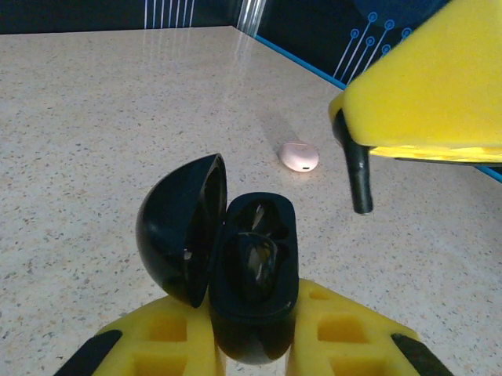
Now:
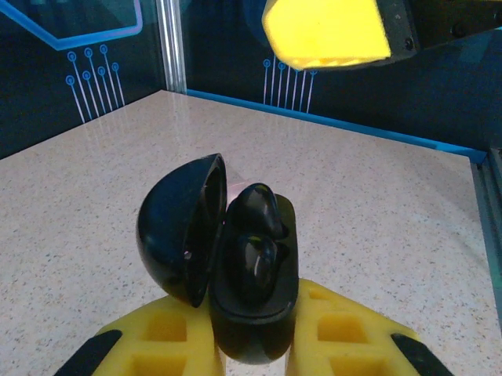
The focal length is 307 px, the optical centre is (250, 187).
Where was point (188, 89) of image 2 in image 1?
[257, 35]
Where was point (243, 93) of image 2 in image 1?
[315, 59]
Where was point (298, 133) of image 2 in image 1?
hidden
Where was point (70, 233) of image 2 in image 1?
[106, 131]
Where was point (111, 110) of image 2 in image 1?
[176, 26]
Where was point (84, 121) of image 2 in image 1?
[145, 27]
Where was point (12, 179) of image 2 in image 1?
[59, 57]
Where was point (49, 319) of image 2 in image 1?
[64, 212]
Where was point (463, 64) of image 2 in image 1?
out of view
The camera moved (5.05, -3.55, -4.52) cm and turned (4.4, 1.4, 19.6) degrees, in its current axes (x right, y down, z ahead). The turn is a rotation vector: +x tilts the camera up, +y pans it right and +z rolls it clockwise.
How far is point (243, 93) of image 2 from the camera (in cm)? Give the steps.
In image 1: (315, 59)
Lens distortion: small
Corrected for the turn = (315, 59) rotated by (-4.4, -1.4, -19.6) degrees = (264, 73)
Shift in x = 264 - 243 = 21 px
Pixels from centre = 264 - 250 = 14 px
Depth = (focal length * move right - pixels from centre * move ahead) / shift = (307 * 5.05 - 14 * (-4.52)) / 21 = (1550.35 - (-63.28)) / 21 = 1613.63 / 21 = 76.8 cm
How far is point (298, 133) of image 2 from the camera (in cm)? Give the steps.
In image 1: hidden, so can't triangulate
Depth by eye ~ 60.5 cm
